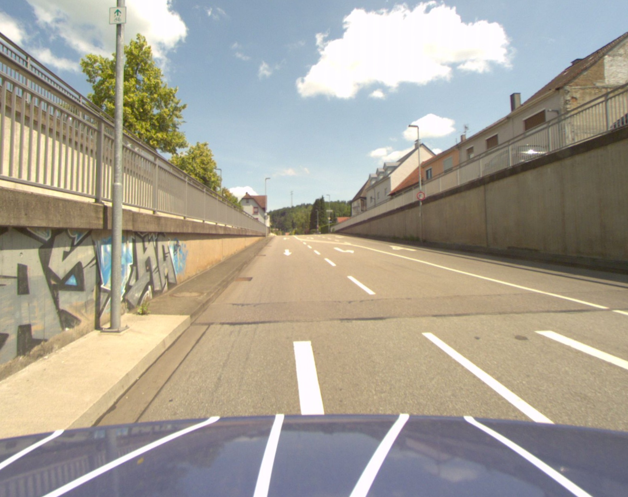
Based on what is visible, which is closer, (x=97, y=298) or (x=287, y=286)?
(x=97, y=298)

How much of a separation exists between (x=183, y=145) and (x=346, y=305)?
64.1 feet

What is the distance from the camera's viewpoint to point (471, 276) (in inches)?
454

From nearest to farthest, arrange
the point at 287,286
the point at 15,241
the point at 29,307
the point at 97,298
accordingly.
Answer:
the point at 15,241, the point at 29,307, the point at 97,298, the point at 287,286

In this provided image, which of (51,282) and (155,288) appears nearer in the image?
(51,282)

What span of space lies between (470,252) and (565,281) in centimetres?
839

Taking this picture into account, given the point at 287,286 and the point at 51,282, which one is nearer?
the point at 51,282

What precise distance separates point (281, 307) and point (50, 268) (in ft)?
14.8

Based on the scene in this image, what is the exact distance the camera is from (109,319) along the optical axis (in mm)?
5332

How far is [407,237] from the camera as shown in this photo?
1197 inches

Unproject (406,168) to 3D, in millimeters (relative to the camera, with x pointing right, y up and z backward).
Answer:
(13677, 12308, -57018)

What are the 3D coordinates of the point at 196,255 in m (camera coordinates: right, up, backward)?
(-3.59, -0.19, -10.74)

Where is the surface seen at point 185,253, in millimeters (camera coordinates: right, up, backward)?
(-3499, -123, -9610)

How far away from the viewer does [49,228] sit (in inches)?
147

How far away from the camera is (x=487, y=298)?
27.3ft

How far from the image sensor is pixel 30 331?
11.9 feet

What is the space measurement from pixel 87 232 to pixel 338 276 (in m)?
8.51

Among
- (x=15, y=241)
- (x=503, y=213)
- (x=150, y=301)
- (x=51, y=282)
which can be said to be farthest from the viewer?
(x=503, y=213)

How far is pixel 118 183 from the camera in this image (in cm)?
571

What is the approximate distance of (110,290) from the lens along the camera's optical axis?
468cm

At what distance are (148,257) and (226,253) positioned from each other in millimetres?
9665

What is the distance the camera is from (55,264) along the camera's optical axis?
158 inches

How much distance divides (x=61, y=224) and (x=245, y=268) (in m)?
10.3
